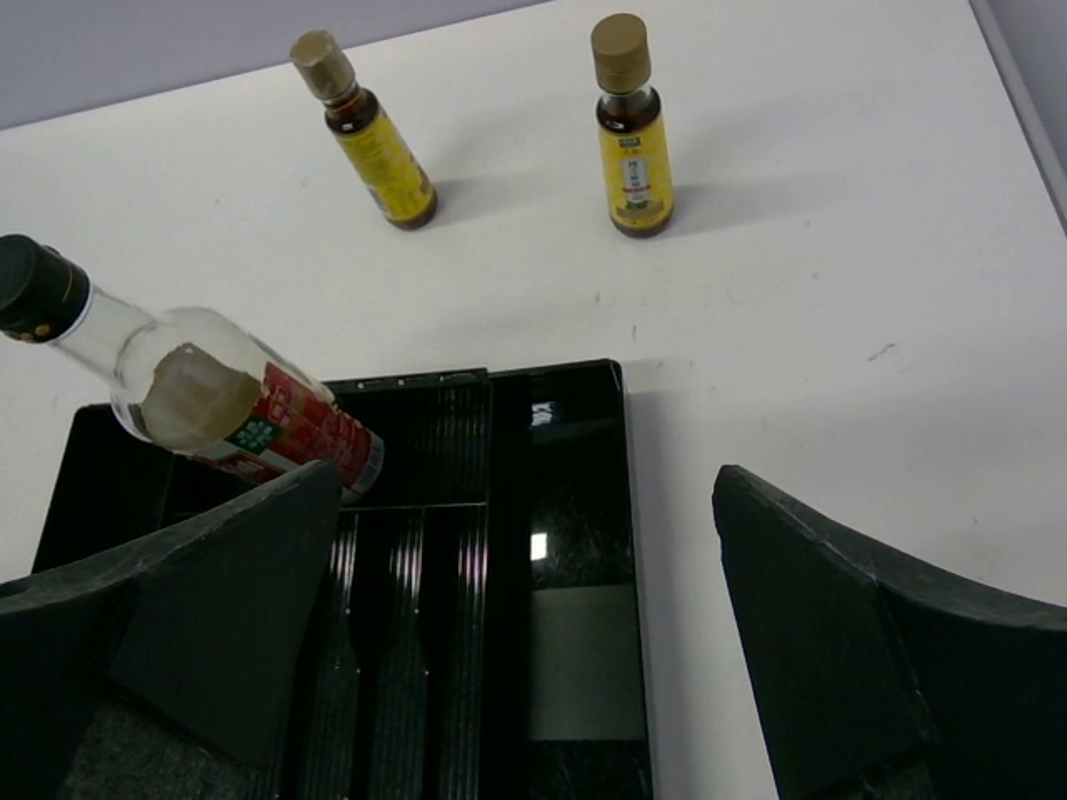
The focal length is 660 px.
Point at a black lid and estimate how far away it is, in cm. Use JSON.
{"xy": [42, 287], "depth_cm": 20.9}
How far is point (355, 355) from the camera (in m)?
0.468
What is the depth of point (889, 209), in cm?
42.6
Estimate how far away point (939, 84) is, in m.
0.451
